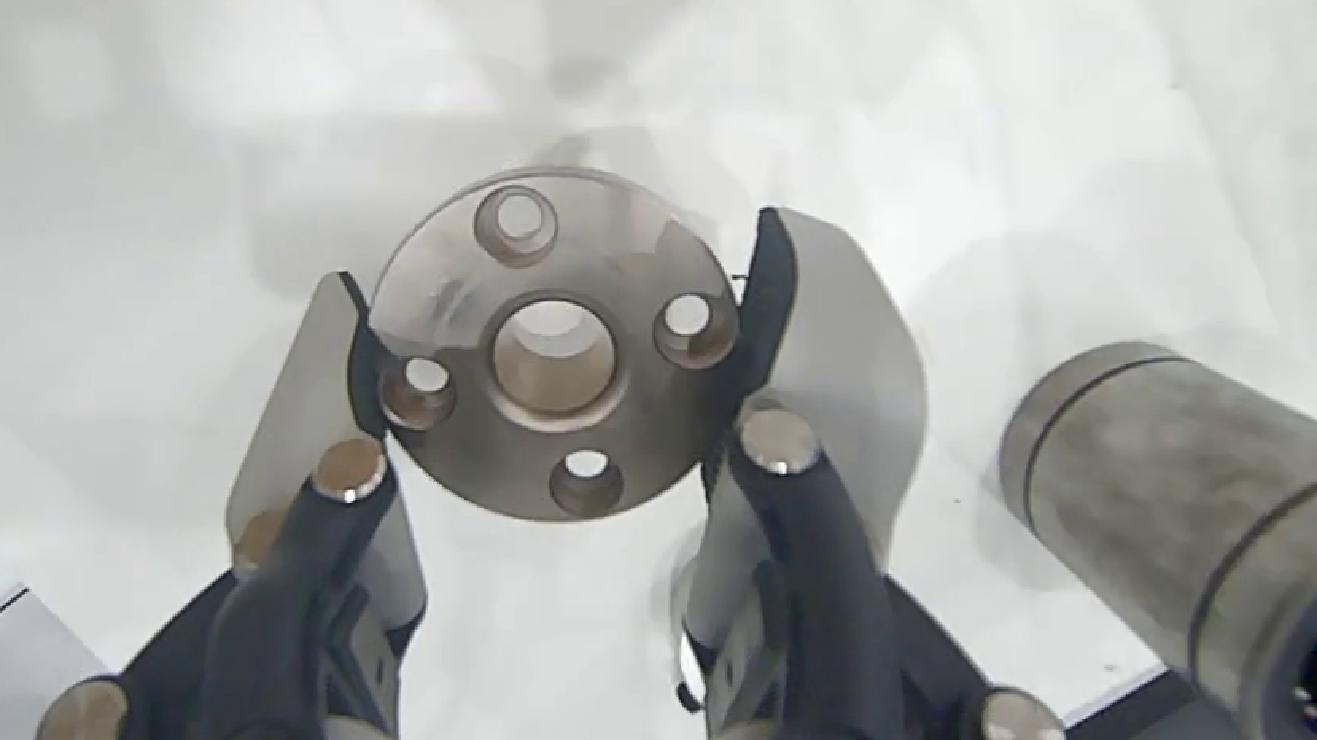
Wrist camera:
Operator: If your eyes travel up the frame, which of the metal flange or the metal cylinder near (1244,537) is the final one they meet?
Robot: The metal flange
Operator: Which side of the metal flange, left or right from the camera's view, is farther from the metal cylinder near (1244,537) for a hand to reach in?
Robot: Left
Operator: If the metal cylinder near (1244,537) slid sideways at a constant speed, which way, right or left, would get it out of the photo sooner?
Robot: Right
